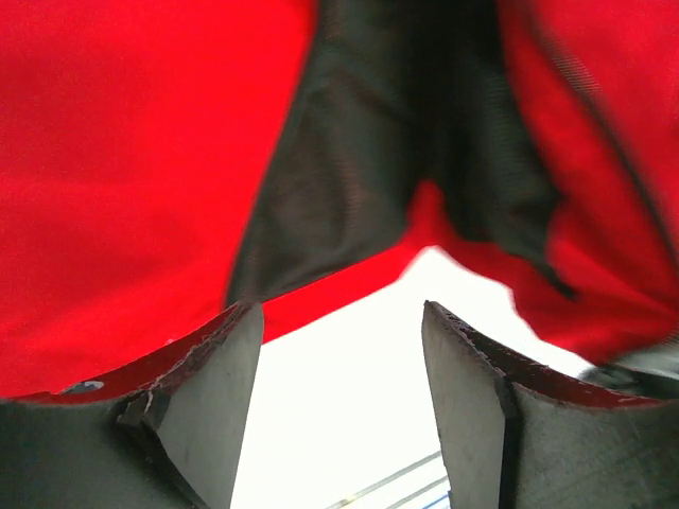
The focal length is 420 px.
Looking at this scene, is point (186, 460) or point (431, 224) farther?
point (431, 224)

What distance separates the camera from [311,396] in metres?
0.272

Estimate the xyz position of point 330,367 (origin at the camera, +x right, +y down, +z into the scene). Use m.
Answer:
(-0.006, 0.071, 0.273)

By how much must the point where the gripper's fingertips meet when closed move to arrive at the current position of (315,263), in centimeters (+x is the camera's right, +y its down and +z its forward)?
(-1.4, -1.5, 9.1)

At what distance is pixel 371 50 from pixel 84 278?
17.9cm

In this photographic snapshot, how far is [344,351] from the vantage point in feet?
0.901

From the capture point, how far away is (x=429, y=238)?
0.276 metres

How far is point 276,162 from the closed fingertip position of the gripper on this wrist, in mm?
98

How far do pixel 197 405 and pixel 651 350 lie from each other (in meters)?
0.181

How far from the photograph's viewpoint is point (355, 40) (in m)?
0.210

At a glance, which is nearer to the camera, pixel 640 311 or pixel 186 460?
pixel 186 460

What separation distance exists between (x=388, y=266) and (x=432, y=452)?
0.169 m

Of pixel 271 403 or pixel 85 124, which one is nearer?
pixel 85 124

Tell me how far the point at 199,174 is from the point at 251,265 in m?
0.055

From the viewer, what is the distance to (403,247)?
27.0 centimetres

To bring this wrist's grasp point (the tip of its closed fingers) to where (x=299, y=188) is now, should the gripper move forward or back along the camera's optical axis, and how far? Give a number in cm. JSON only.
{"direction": "forward", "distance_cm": 7.4}

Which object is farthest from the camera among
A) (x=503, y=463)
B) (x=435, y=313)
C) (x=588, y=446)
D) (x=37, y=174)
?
(x=37, y=174)

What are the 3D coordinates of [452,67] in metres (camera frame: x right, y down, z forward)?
(0.060, -0.102, 0.221)

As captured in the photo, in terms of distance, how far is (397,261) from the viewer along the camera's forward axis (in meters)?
0.272

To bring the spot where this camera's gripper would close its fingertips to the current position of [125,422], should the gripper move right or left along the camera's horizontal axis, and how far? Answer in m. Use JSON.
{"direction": "left", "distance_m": 0.030}

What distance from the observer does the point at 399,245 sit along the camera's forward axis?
0.267 metres

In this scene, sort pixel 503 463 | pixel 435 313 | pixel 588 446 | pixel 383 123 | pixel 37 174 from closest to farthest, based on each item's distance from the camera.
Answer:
pixel 588 446
pixel 503 463
pixel 435 313
pixel 37 174
pixel 383 123

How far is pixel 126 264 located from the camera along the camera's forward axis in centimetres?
19.1

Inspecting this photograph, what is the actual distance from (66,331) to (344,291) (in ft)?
0.486

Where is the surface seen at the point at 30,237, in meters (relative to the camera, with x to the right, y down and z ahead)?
(-0.130, -0.009, 0.172)

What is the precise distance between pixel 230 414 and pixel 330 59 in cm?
17.3

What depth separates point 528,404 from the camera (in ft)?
0.204
